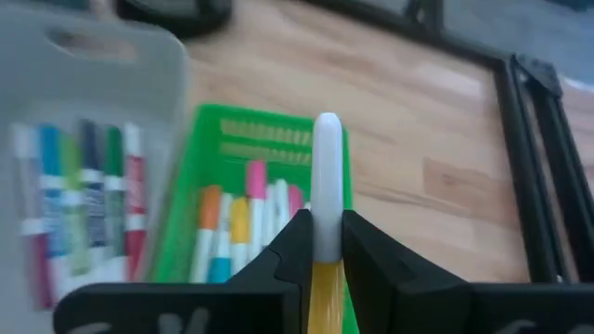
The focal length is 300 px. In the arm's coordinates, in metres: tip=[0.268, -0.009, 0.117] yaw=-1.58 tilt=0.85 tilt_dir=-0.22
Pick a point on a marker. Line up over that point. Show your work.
Marker: at (327, 172)
Spot straight below the gripper: (327, 219)
Error right in the picture ~ -0.002 m
Error up in the picture ~ 0.015 m
Picture right, in the arm's axes = (cos(yaw), sin(yaw)) = (cos(-1.58), sin(-1.58)) = (-0.009, -1.000)
Picture up, in the arm's axes = (-sin(yaw), cos(yaw)) = (1.000, -0.009)
Move = error right * picture right + error up * picture up = -0.002 * (-0.009, -1.000) + 0.015 * (1.000, -0.009) = (0.015, 0.002) m
Goal = tip + move = (0.268, -0.009) + (0.015, 0.002) = (0.283, -0.007) m
Distance to move = sqrt(0.015**2 + 0.002**2) = 0.015 m
Lined up before moving (within 0.02 m)? 0.015 < 0.02, so yes
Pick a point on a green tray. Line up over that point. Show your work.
Green tray: at (255, 139)
Spot straight below the gripper: (327, 219)
Error right in the picture ~ -0.021 m
Error up in the picture ~ 0.091 m
Picture right, in the arm's axes = (cos(yaw), sin(yaw)) = (cos(-1.58), sin(-1.58)) = (-0.009, -1.000)
Picture up, in the arm's axes = (-sin(yaw), cos(yaw)) = (1.000, -0.009)
Move = error right * picture right + error up * picture up = -0.021 * (-0.009, -1.000) + 0.091 * (1.000, -0.009) = (0.091, 0.020) m
Goal = tip + move = (0.268, -0.009) + (0.091, 0.020) = (0.359, 0.011) m
Distance to move = sqrt(0.091**2 + 0.020**2) = 0.093 m
Lined up before moving (within 0.02 m)? 0.093 >= 0.02, so no
